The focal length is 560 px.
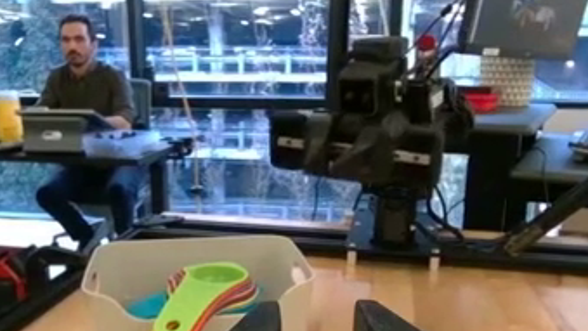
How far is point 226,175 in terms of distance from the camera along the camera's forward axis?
3341 millimetres

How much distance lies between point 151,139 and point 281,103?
1.117 metres

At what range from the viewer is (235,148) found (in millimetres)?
3317

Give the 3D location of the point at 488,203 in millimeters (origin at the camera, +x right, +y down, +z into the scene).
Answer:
(374, 76, 1105)

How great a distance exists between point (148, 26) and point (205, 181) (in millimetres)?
944

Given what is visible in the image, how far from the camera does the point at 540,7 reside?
49.87 inches

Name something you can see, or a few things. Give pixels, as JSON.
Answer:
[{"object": "basket", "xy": [290, 330]}]

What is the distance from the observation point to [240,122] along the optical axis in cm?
329.7

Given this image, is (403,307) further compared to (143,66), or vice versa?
(143,66)

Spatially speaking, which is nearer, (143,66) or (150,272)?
(150,272)

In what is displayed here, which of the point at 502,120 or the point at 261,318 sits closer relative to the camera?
the point at 261,318

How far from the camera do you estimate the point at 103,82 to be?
255.4 cm

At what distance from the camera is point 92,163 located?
2.084m

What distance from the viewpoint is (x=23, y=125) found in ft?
7.178

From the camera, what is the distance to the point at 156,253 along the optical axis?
572 millimetres

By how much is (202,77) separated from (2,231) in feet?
5.022

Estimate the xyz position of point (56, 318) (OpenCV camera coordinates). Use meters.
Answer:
(-0.249, 0.159, 0.560)

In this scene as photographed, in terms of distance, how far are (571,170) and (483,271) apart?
1.477 feet
